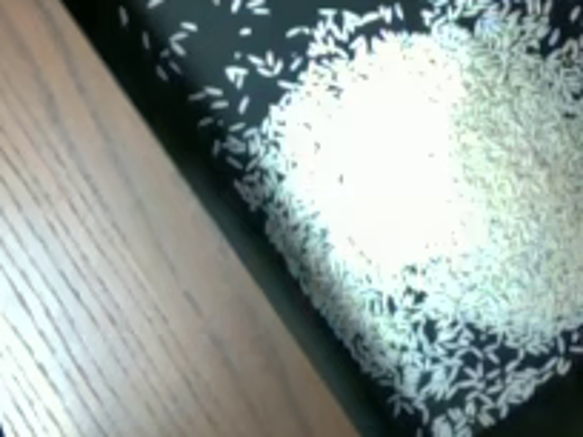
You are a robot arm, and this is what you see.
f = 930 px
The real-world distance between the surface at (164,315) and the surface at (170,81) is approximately 87 mm.
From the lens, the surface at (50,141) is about 349 mm away.
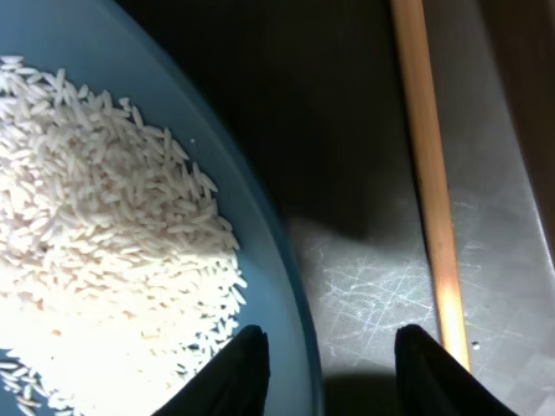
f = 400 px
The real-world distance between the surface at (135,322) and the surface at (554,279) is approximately 130 mm.
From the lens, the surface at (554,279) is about 111 mm away.
